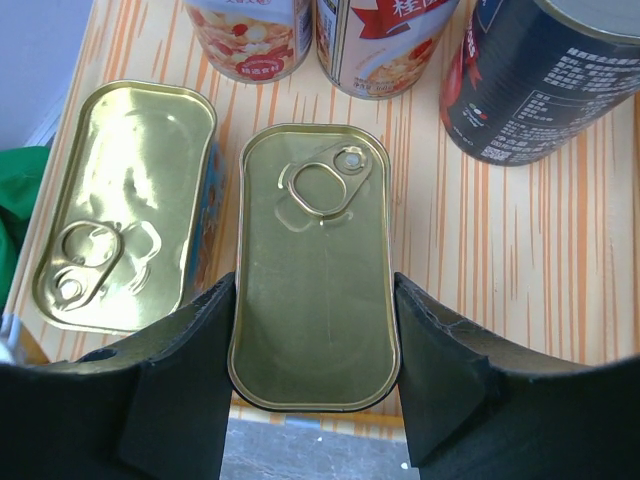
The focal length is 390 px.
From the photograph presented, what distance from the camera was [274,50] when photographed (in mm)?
192

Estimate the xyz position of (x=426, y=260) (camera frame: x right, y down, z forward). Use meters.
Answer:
(0.054, 0.010, 0.198)

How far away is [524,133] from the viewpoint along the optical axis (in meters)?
0.168

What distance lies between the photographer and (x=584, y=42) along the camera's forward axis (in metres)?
0.112

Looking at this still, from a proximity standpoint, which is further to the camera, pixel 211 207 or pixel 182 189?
pixel 211 207

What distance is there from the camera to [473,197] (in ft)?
0.677

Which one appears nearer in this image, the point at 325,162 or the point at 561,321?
the point at 325,162

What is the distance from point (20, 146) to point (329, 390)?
676 millimetres

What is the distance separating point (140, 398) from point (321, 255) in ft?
0.253

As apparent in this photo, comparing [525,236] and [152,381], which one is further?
[525,236]

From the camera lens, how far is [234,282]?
132 mm

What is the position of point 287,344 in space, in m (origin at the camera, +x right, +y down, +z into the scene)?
(-0.010, 0.031, 0.119)

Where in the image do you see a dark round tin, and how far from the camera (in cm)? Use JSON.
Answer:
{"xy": [540, 80], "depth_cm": 13.3}

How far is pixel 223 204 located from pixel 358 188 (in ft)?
0.286

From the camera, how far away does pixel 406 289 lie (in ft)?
0.404

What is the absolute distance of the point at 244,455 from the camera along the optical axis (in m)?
0.449

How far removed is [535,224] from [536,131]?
5.7cm

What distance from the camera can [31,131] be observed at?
1.931 ft
